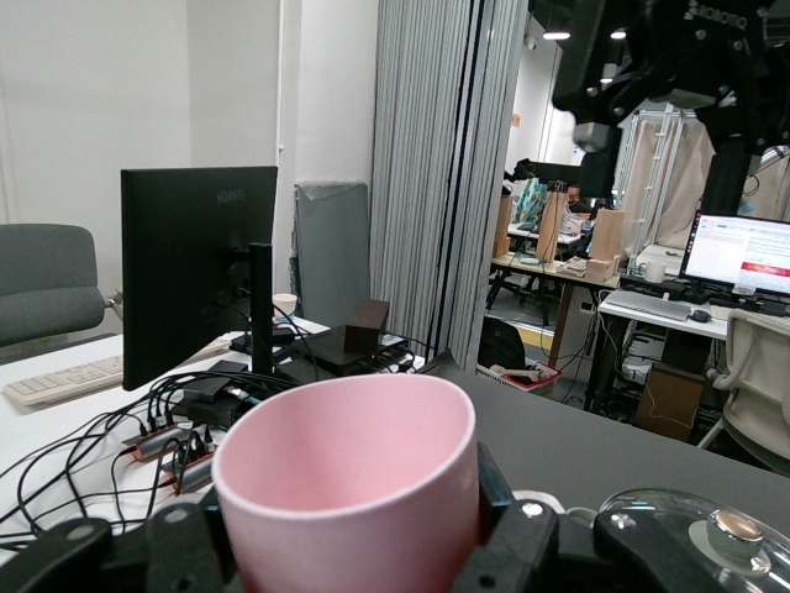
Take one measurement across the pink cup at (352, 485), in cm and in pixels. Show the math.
Real size ≈ 6.5 cm
Endpoints: (217, 491), (477, 480)
Apparent size = √((477 - 217)² + (491 - 480)²) = 260 px
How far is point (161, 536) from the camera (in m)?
0.104
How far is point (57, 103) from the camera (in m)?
1.930
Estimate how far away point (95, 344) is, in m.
1.182
